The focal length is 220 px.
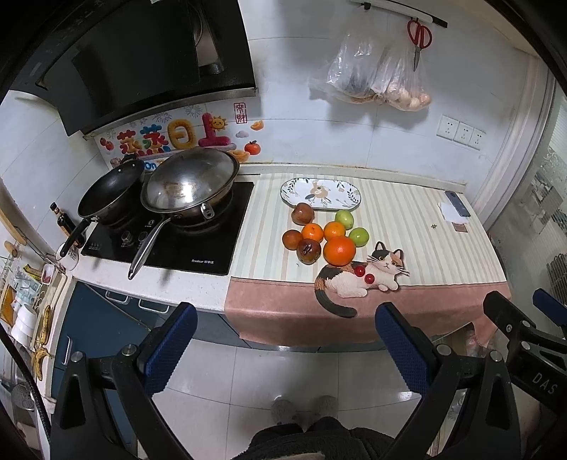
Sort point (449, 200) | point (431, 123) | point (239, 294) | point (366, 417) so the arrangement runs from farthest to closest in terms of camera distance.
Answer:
point (366, 417), point (449, 200), point (431, 123), point (239, 294)

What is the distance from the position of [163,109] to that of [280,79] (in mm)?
399

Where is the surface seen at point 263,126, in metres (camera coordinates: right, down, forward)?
(-0.077, -0.405, 0.690)

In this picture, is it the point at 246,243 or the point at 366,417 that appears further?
the point at 366,417

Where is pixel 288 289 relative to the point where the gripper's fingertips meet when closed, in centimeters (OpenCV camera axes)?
(0.9, 8.6, 39.9)

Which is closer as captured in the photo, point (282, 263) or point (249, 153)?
point (282, 263)

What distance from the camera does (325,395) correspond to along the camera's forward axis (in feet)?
3.117

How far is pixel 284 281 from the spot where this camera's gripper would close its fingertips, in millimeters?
419

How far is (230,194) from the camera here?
66.6 cm

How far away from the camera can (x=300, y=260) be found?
1.852ft

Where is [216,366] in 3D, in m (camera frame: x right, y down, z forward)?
(-0.398, 0.729, 1.063)

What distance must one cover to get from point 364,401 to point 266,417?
542 mm

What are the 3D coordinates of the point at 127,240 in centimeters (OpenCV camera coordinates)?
(-53.9, 0.0, 60.2)

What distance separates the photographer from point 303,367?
105.9 centimetres

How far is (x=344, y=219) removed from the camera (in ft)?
2.019

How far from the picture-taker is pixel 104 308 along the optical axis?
32.18 inches

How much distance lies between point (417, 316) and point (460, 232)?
422 millimetres

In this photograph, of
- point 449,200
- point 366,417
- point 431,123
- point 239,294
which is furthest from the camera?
point 366,417

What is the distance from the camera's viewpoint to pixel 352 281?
0.536m

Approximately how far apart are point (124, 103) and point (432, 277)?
1025mm

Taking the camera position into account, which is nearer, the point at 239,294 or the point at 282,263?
the point at 239,294

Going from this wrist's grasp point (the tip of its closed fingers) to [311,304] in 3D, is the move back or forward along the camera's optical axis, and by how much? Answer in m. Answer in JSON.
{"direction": "forward", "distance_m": 0.371}

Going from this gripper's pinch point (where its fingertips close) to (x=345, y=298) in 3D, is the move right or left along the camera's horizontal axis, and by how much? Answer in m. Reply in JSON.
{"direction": "right", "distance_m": 0.149}

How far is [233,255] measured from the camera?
59.7 cm

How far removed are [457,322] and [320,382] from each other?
0.797 m

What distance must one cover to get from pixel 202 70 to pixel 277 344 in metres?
0.873

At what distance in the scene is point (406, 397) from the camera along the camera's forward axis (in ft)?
2.867
